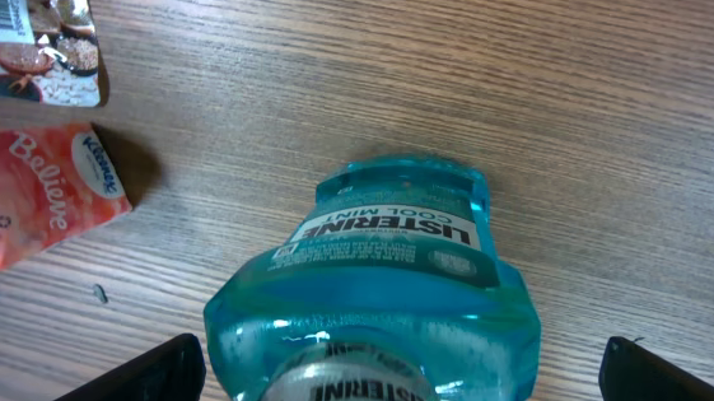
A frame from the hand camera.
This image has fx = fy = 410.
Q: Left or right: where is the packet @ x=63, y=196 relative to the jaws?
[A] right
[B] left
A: B
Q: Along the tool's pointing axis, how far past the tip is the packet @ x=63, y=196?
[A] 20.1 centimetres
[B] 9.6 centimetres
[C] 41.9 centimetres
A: B
